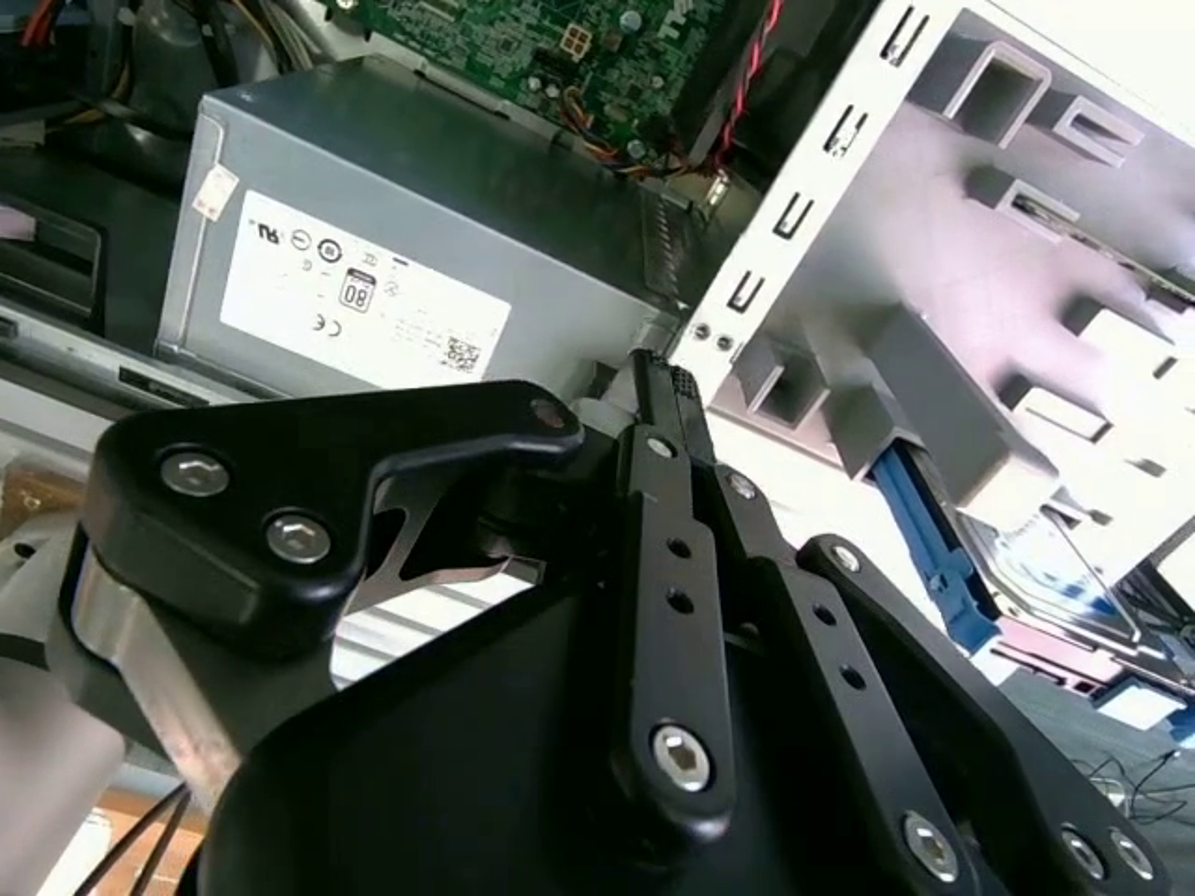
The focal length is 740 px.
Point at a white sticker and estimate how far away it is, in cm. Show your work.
Position in the image: (329, 297)
Edge pixels: (234, 255), (486, 365)
Size in the image = √((486 − 234)² + (365 − 255)²) = 275 px
Actual size ≈ 7.7 cm
Depth = focal length × actual size ÷ size in the image = 740 × 7.7 ÷ 275 = 20.7 cm
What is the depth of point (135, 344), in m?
0.229
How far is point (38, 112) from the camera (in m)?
0.298
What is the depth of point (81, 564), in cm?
8.1
